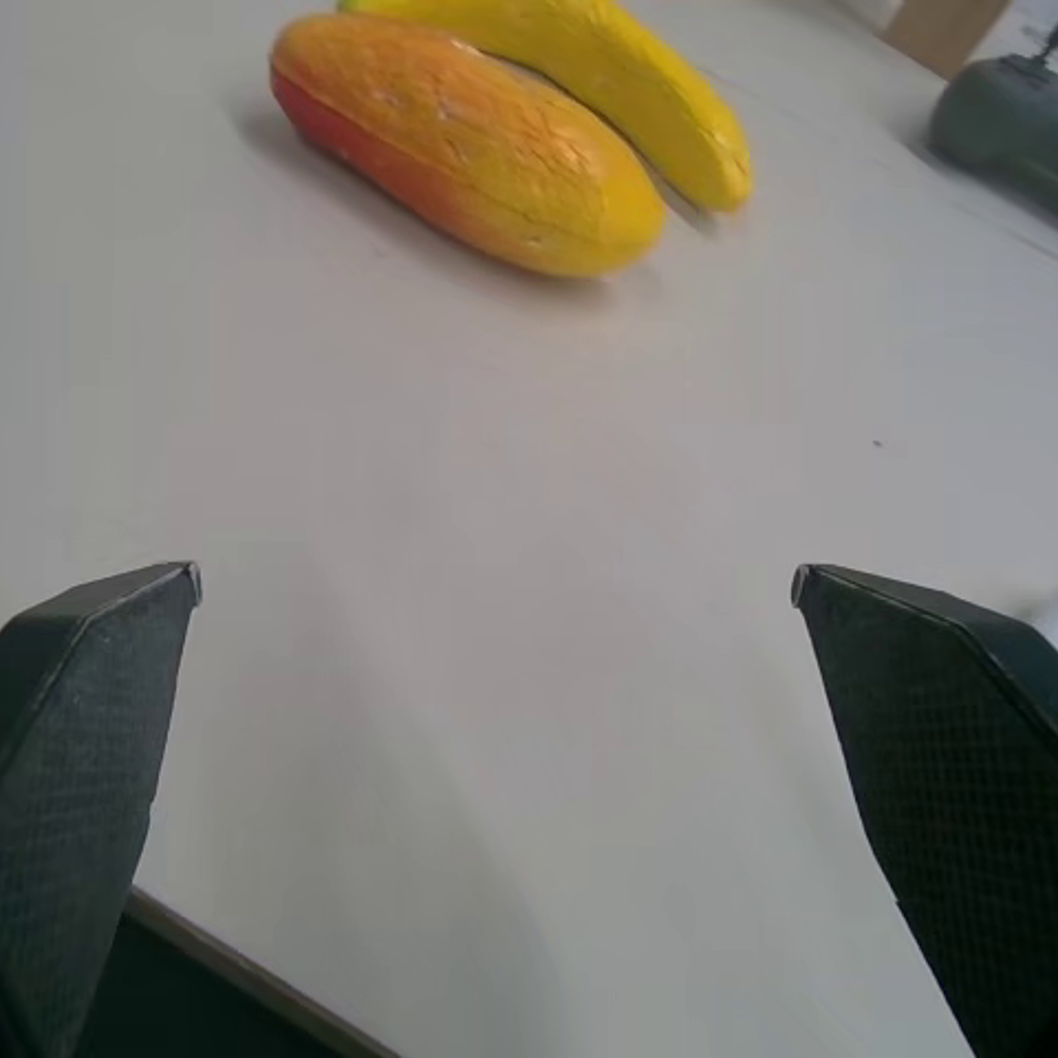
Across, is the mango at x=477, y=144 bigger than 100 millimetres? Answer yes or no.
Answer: No
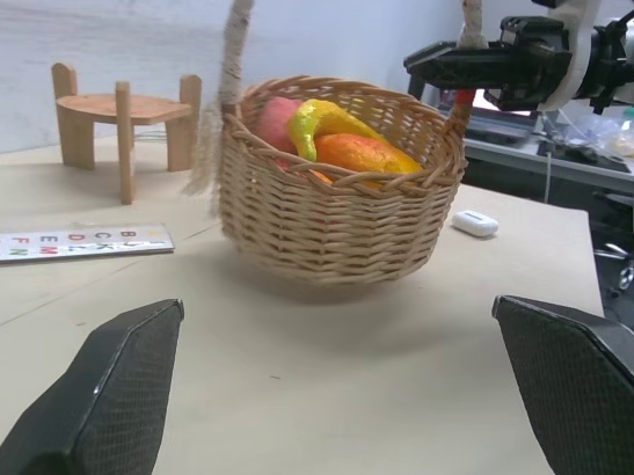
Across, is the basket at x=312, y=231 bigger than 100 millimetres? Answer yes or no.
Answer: Yes
